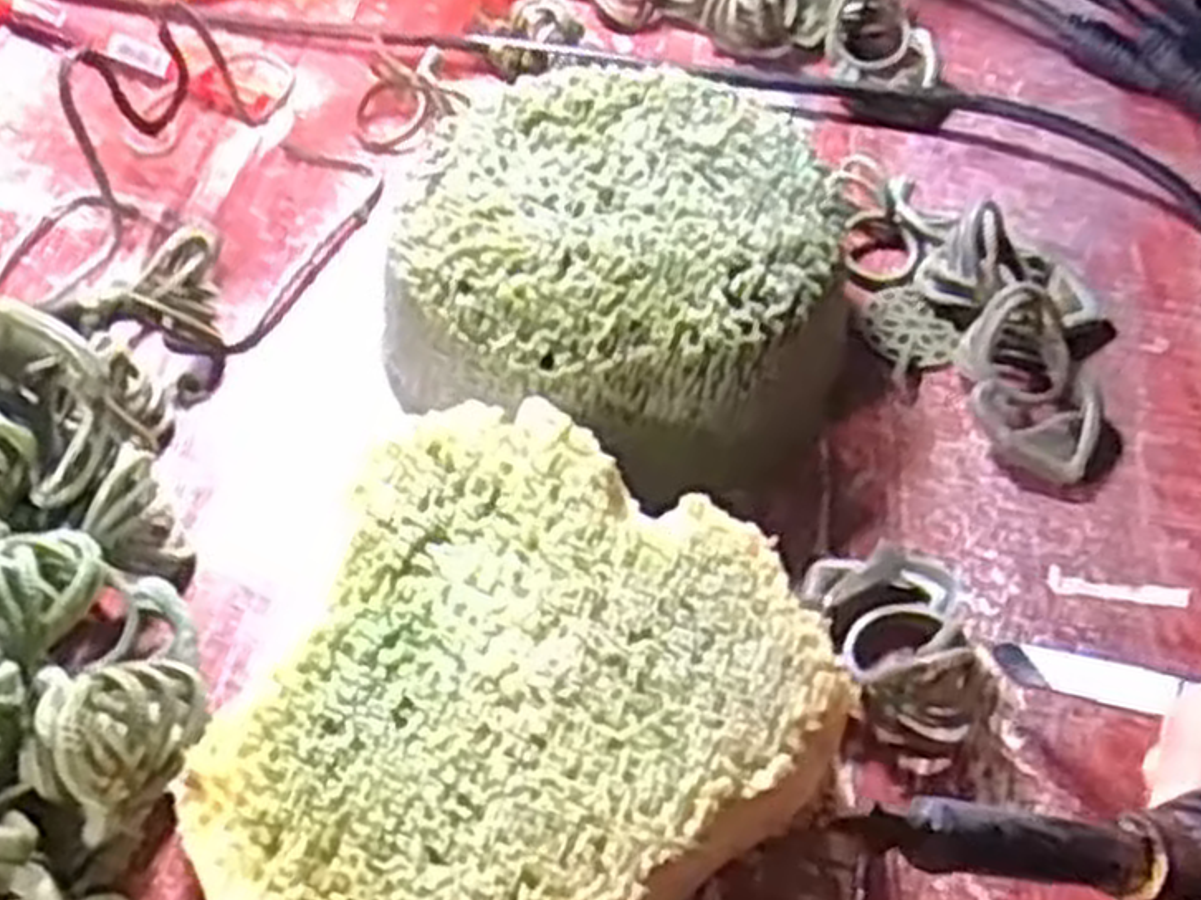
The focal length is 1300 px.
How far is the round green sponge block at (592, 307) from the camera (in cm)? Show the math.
Opposite edges: (385, 286), (846, 286)
Real span ≈ 10.8 cm
Span in the image = 846 − 385 = 461 px
Distance from the camera = focal length × real span ÷ span in the image = 1300 × 10.8 ÷ 461 = 30.5 cm
